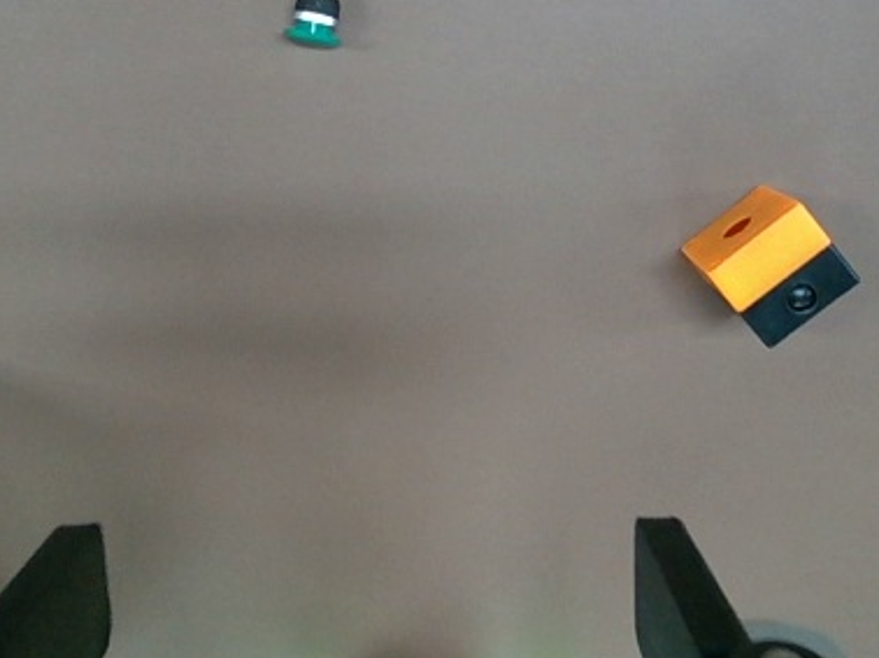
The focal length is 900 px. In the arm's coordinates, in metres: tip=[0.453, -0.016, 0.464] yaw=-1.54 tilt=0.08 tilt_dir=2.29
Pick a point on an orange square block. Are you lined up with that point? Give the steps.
Orange square block: pixel (770, 263)
Going straight down, the gripper lands at: (450, 181)
Error right in the image ~ 0.199 m
Error up in the image ~ -0.042 m
Image right, in the arm's axes = (cos(yaw), sin(yaw)) = (cos(-1.54), sin(-1.54)) = (0.031, -1.000)
Image up, in the arm's axes = (-sin(yaw), cos(yaw)) = (1.000, 0.031)
Move = error right * image right + error up * image up = 0.199 * (0.031, -1.000) + (-0.042) * (1.000, 0.031) = (-0.036, -0.200) m
Target = tip + move = (0.453, -0.016) + (-0.036, -0.200) = (0.417, -0.216) m
Distance to move = sqrt((-0.036)**2 + (-0.200)**2) = 0.203 m
Lined up (within 0.02 m)? 0.203 >= 0.02, so no
